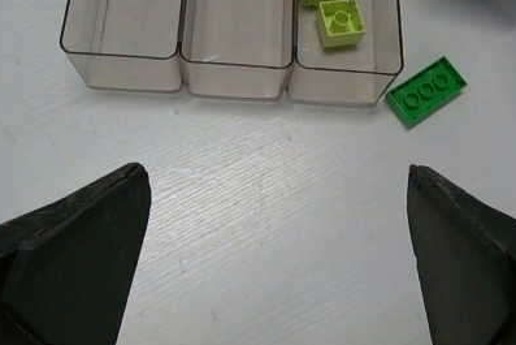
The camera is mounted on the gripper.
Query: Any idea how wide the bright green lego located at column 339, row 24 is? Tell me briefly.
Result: Around 38 millimetres across.
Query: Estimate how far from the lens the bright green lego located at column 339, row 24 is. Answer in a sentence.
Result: Its depth is about 411 millimetres.
